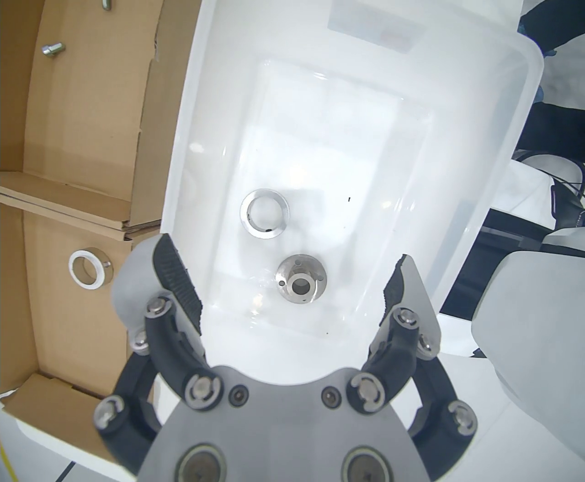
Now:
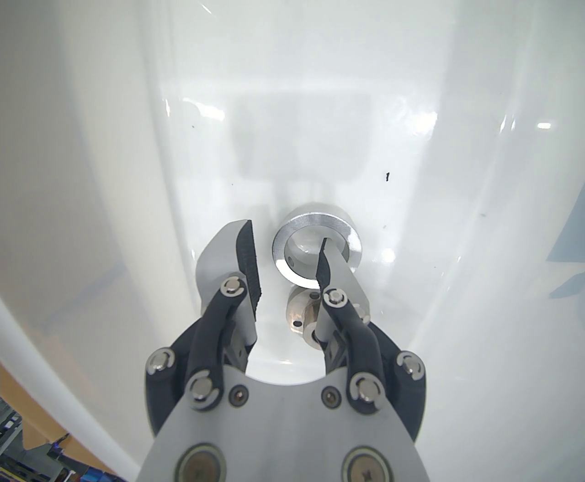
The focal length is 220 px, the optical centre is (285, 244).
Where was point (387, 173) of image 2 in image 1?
[349, 197]
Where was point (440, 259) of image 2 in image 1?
[372, 253]
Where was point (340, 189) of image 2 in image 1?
[324, 200]
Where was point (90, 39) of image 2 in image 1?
[216, 89]
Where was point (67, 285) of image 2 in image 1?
[148, 213]
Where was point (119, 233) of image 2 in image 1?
[180, 197]
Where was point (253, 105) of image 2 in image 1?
[291, 148]
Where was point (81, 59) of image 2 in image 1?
[206, 97]
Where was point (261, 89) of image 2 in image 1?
[297, 143]
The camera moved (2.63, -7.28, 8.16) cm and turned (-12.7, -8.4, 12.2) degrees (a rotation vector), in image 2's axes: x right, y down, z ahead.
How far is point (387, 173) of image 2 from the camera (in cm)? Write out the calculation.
In image 1: (349, 197)
Lens distortion: small
Without the rotation = (349, 197) rotated by (12.7, 8.4, -12.2) degrees = (374, 120)
Disparity in y = 120 − 173 = -53 px
Pixels from centre = 120 − 244 = -124 px
Depth = (focal length × move down − pixels from centre × move ahead) / disparity = (220 × (-7.28) − (-124) × 8.16) / (-53) = (-1601.6 − (-1011.84)) / (-53) = -589.76 / (-53) = 11.1 cm
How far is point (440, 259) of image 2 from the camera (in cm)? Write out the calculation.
In image 1: (372, 253)
Lens distortion: small
Without the rotation = (372, 253) rotated by (12.7, 8.4, -12.2) degrees = (409, 179)
Disparity in y = 179 − 259 = -80 px
Pixels from centre = 179 − 244 = -65 px
Depth = (focal length × move down − pixels from centre × move ahead) / disparity = (220 × (-7.28) − (-65) × 8.16) / (-80) = (-1601.6 − (-530.4)) / (-80) = -1071.2 / (-80) = 13.4 cm
